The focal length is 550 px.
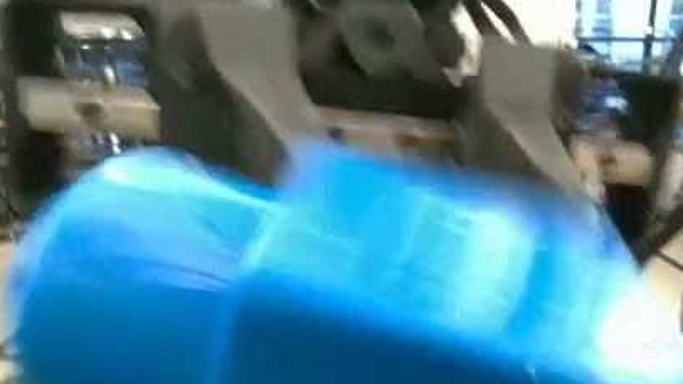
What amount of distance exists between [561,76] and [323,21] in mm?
67

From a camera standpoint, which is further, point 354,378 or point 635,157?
point 635,157

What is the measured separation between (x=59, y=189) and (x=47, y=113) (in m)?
0.02

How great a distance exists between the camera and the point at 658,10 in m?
4.06

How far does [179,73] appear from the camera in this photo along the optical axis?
130 mm

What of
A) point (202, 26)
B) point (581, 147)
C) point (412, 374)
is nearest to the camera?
point (412, 374)

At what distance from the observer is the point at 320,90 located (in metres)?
0.15

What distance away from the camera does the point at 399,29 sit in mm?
158

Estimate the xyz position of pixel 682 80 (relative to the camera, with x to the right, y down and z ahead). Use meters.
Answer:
(0.099, -0.033, 0.153)

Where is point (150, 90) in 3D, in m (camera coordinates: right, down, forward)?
(-0.046, -0.025, 0.137)

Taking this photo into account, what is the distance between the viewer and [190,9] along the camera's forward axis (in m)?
0.12

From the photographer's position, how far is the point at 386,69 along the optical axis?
0.15m

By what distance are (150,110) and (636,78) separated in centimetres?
14.0

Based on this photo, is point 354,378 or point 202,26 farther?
point 202,26

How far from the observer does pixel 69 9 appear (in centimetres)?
14.7

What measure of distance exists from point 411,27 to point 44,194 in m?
0.11

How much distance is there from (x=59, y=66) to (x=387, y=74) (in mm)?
86

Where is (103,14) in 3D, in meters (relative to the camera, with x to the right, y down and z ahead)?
(-0.062, -0.046, 0.148)

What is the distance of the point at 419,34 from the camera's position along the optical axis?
0.16 m

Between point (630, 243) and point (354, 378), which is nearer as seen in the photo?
point (354, 378)

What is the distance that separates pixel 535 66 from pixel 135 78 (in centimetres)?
10.1

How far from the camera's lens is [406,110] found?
6.07 inches

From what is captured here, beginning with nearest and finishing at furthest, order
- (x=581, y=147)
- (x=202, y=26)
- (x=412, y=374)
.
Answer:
(x=412, y=374) → (x=202, y=26) → (x=581, y=147)
